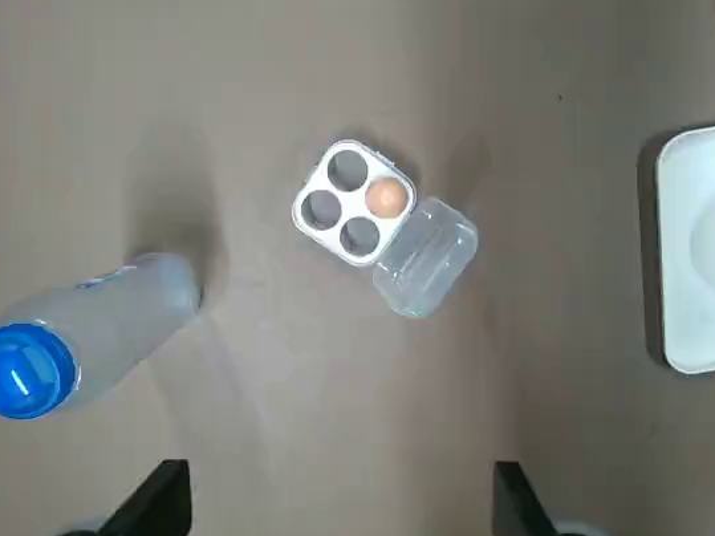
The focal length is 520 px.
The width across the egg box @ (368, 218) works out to 10 cm.
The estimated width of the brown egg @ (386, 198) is 4 cm.
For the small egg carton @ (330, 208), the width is 10 cm.
